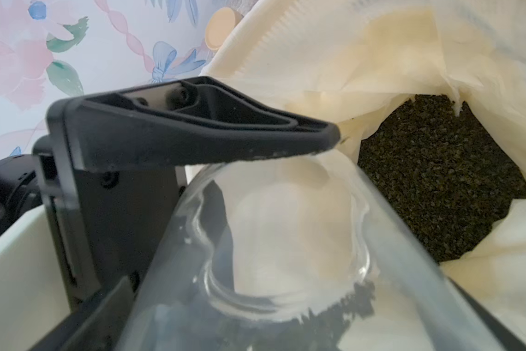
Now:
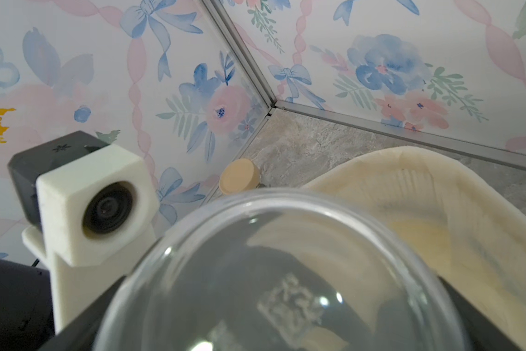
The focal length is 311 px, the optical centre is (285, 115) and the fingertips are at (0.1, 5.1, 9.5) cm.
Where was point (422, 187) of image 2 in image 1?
out of view
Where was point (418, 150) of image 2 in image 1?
out of view
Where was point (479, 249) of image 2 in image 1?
[468, 14]
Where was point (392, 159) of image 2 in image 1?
out of view
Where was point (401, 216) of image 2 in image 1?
[380, 9]
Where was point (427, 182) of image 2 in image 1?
out of view
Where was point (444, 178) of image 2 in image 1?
out of view
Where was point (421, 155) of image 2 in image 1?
out of view
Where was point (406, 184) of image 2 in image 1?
out of view
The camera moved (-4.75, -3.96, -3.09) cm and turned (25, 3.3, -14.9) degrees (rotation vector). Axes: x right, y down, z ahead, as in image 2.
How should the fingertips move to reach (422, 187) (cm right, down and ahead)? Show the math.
Match in image 1: out of view, so can't triangulate
Depth by eye ≈ 28.8 cm
Right of the camera ≈ 12.8 cm
Down from the camera ≈ 6.3 cm
From the fingertips = (right, down, depth) - fingertips = (12.8, 6.3, 28.8) - (0.1, 5.1, 9.5) = (12.7, 1.2, 19.3) cm
If I closed now, would that point be between the fingertips? no
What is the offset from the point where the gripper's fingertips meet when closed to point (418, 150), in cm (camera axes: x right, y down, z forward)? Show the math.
Match in image 1: out of view, so can't triangulate
Depth by eye ≈ 26.6 cm
Right of the camera ≈ 11.5 cm
Down from the camera ≈ 2.8 cm
From the fingertips = (right, down, depth) - fingertips = (11.5, 2.8, 26.6) - (0.1, 5.1, 9.5) = (11.4, -2.3, 17.1) cm
If I closed now, would that point be between the fingertips? no
